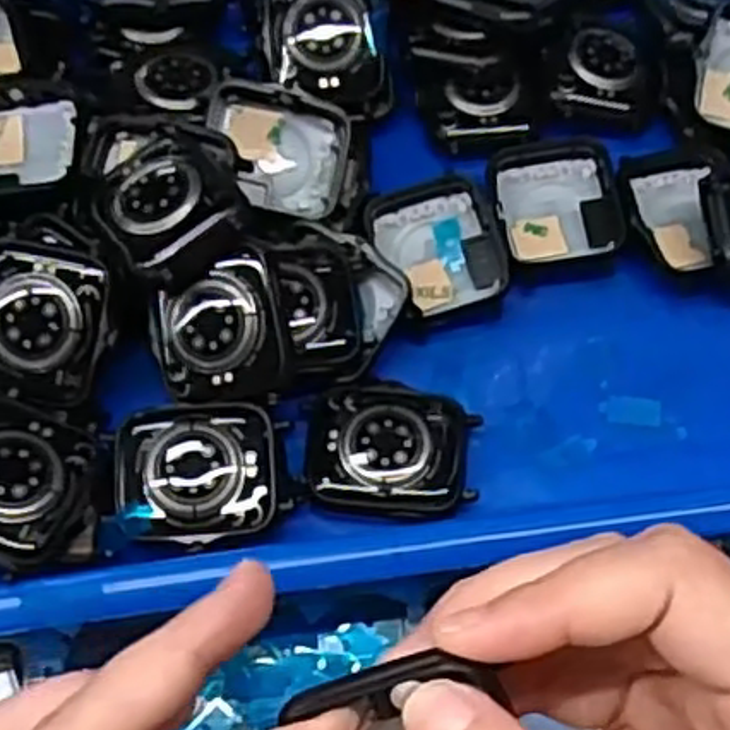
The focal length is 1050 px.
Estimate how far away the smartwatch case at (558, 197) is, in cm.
31.6
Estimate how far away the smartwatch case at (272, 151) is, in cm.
30.9
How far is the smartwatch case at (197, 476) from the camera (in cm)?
26.3
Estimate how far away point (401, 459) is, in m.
0.276
